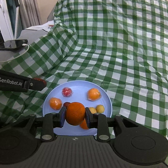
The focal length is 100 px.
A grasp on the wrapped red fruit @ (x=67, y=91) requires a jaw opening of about 3.3 centimetres.
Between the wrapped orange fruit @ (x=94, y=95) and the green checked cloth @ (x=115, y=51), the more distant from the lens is the green checked cloth.
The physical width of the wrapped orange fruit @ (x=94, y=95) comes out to 4.1 centimetres.
